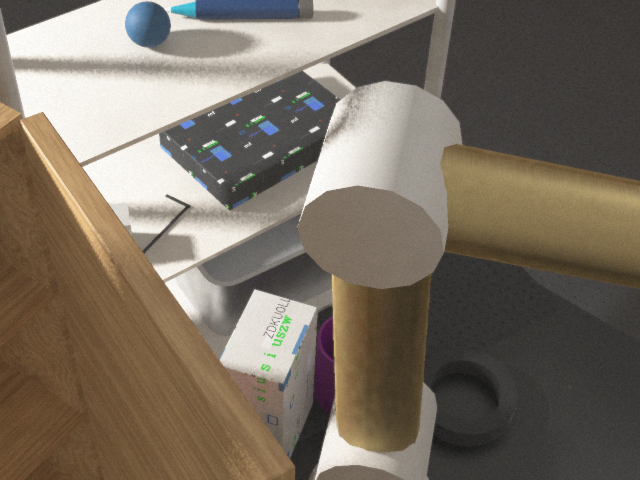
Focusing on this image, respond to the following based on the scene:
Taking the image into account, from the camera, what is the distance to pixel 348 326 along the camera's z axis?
0.766 meters

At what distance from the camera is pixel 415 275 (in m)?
0.679

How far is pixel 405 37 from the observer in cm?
292.5

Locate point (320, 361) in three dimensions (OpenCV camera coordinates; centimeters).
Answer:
(0.1, 12.5, 106.0)

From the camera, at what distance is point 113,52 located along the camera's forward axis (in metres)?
0.910

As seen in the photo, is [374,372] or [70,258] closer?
[70,258]

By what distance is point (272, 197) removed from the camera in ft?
3.460

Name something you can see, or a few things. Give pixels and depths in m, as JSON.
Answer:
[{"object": "marker", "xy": [245, 9], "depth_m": 0.937}, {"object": "box", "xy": [254, 139], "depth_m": 1.069}]

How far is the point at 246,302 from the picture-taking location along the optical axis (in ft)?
3.718

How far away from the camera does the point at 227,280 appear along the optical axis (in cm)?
121.4

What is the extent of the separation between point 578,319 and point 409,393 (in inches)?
17.37

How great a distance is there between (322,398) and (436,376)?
0.130 meters

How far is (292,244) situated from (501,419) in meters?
0.337

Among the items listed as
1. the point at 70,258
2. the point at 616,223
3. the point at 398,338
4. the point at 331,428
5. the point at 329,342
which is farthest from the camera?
the point at 329,342

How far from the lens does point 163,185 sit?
3.480ft

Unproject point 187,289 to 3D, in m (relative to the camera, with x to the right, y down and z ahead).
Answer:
(-0.151, 0.057, 1.181)

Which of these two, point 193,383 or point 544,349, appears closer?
point 193,383

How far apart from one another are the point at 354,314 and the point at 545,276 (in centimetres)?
166.4
